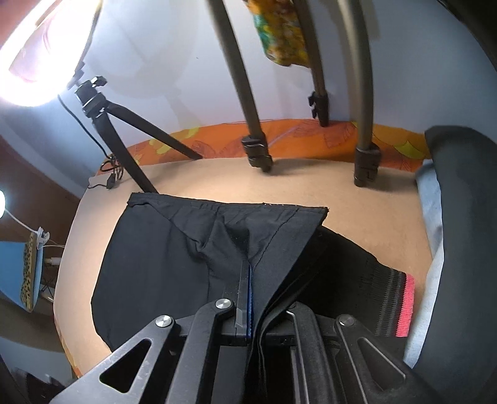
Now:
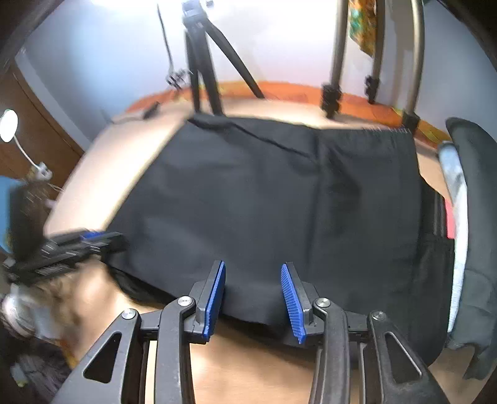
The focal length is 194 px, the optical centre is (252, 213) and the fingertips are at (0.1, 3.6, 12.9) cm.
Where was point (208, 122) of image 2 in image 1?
[138, 205]
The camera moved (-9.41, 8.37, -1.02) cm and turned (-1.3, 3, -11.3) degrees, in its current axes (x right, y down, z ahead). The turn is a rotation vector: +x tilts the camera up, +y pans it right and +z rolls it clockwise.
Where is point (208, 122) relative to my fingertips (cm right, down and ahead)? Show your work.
Same point in image 1: (138, 205)
Lens distortion: too large to triangulate
Depth ≈ 24.3 cm
Right of the camera ≈ -6.0 cm
Down from the camera ≈ -12.7 cm
Offset = (right, down, depth) - fingertips = (-6.0, -12.7, 24.3) - (0.1, 3.6, 12.9) = (-6.1, -16.3, 11.4) cm
Is that point where the fingertips would close? no
